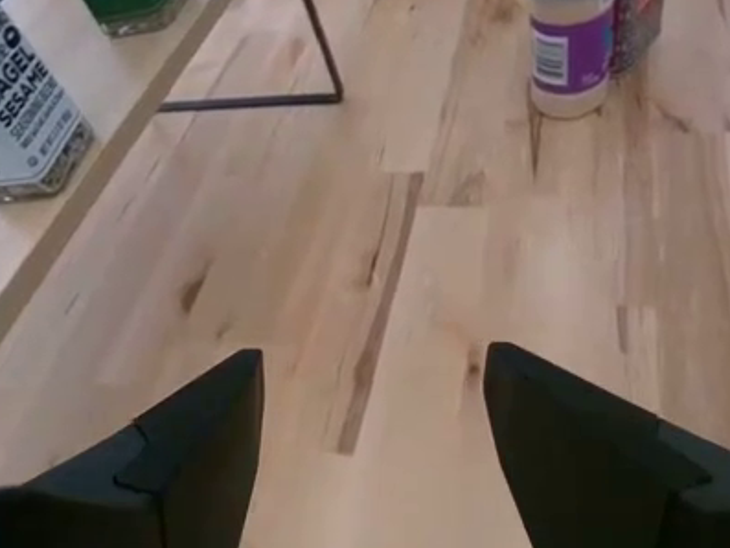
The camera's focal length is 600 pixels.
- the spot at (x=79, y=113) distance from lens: 245 mm
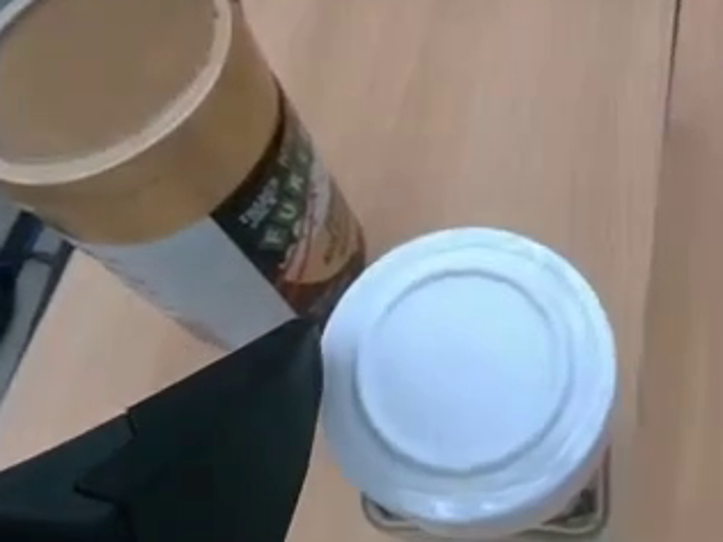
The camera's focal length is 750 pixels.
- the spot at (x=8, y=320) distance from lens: 1579 mm
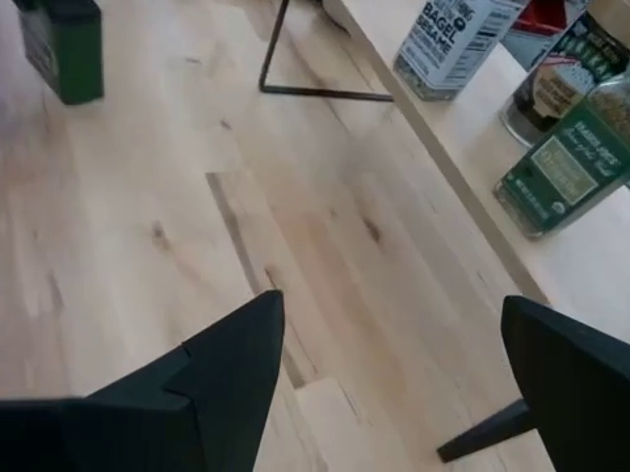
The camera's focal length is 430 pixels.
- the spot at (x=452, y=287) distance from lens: 401 mm
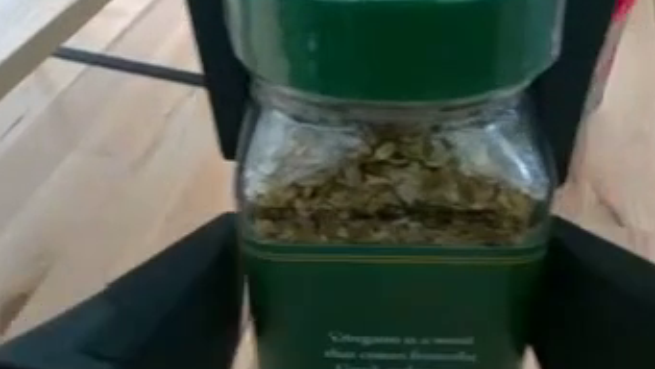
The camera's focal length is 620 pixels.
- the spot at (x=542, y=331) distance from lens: 94 mm
